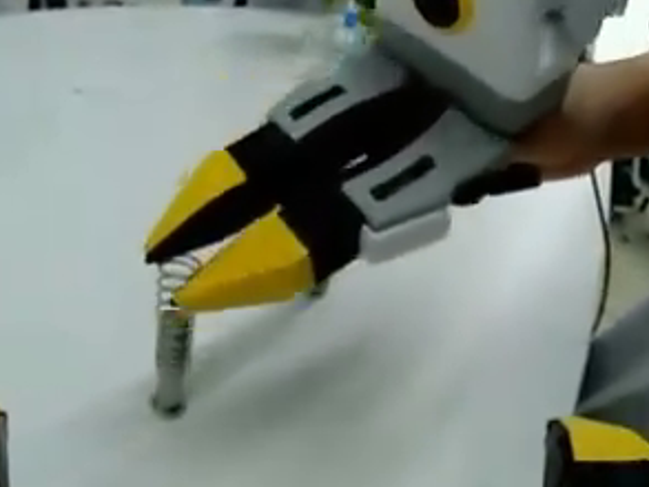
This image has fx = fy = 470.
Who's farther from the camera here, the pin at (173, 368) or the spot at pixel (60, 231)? spot at pixel (60, 231)
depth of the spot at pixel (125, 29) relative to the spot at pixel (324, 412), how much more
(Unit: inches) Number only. 23.8
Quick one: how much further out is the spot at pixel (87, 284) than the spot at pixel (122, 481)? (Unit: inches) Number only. 3.4
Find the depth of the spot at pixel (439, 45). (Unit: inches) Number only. 6.0
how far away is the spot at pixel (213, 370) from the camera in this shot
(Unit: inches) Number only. 9.1
